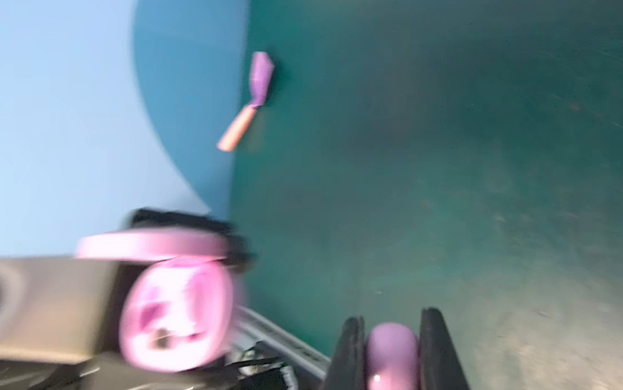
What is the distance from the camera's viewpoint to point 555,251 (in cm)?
29.9

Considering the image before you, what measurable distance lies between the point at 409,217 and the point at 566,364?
0.189 metres

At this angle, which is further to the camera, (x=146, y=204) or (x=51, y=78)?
(x=146, y=204)

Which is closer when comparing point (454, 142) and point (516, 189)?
point (516, 189)

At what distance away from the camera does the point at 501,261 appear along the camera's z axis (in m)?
0.339

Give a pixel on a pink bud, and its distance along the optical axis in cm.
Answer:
(390,369), 8.4 cm

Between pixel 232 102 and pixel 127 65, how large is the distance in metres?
0.195

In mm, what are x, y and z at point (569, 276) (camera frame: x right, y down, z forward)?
(208, 62, 292)

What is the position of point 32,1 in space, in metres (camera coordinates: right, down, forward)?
(-0.445, -0.299, 0.659)

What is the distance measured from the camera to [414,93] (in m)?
0.422

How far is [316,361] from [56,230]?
470 mm

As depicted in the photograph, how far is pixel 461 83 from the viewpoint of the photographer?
0.370 m

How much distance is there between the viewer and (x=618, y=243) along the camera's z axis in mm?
261

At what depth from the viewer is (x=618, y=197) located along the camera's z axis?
0.845 ft

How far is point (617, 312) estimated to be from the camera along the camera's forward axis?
10.45 inches

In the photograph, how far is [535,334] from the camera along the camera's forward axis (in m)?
0.317

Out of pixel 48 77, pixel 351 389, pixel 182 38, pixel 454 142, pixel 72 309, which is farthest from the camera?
pixel 182 38

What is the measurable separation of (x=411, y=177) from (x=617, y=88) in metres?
0.220
